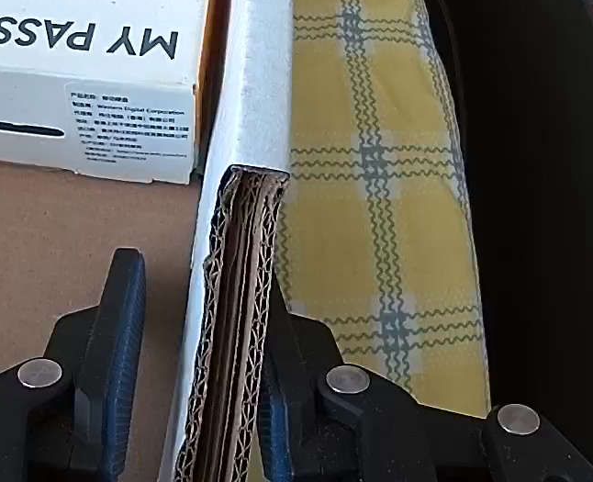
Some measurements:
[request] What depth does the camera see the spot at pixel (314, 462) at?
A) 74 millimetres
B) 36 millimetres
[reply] A
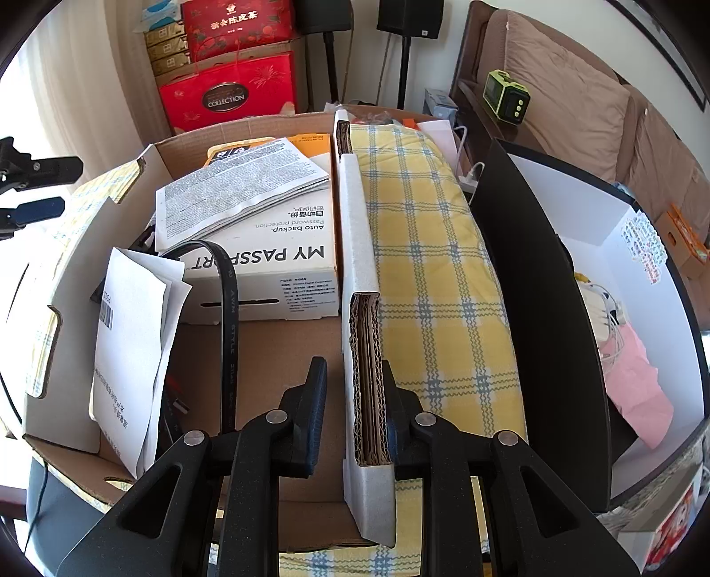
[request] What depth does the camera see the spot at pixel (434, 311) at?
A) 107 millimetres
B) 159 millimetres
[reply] B
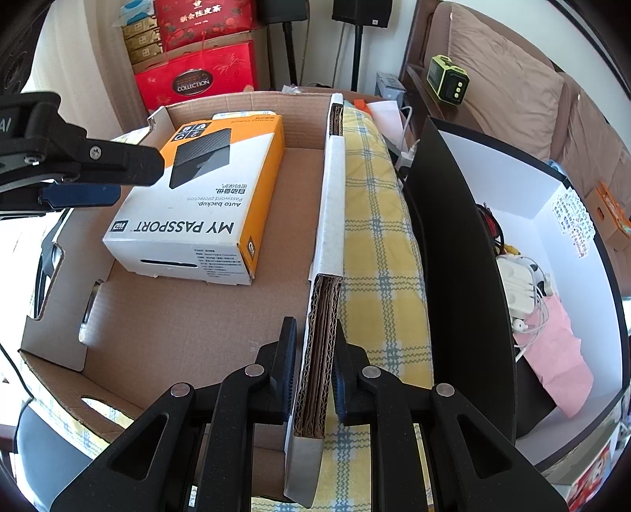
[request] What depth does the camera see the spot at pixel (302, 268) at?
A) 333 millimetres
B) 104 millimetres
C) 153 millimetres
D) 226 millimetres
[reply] C
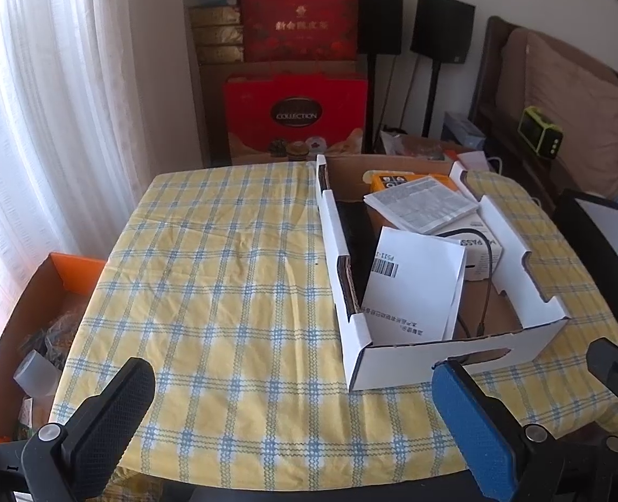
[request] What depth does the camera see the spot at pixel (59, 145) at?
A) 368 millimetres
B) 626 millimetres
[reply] A
